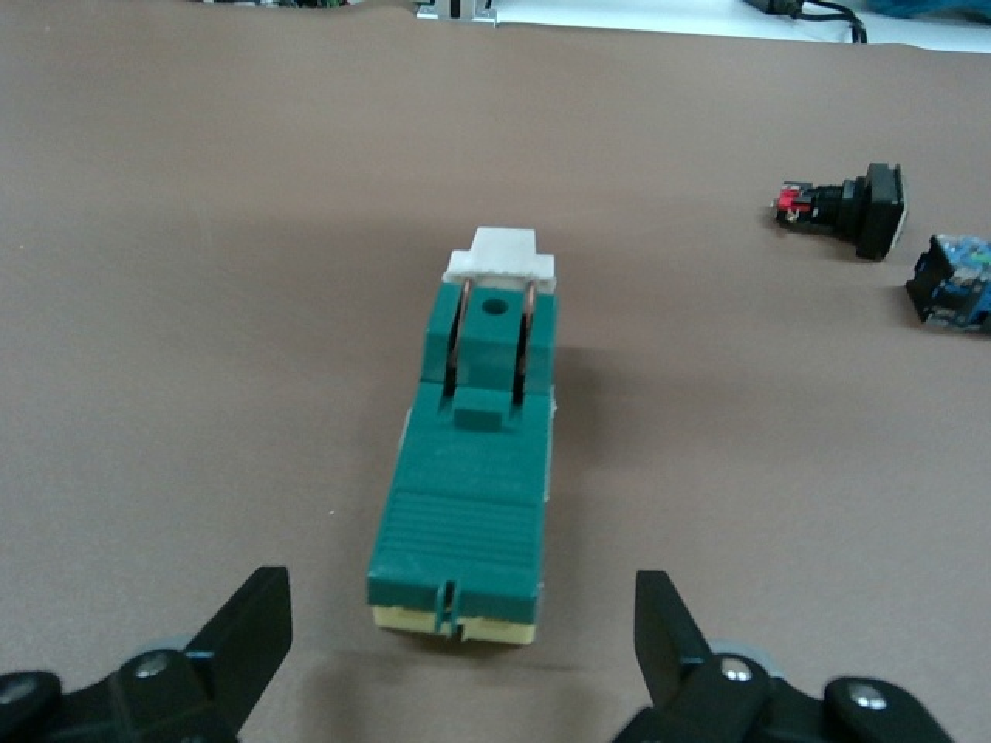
how far up or down should you move the gripper, in its own frame, to line up on the load switch located at [473, 496]? Answer in a sentence.

From the hand camera's perspective, the load switch located at [473, 496] is offset from the gripper centerline by 1.2 in up.

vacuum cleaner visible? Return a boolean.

false

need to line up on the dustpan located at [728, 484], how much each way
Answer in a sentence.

I don't see any dustpan in this image.

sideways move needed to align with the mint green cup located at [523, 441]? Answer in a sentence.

No mint green cup in view, so I can't say.

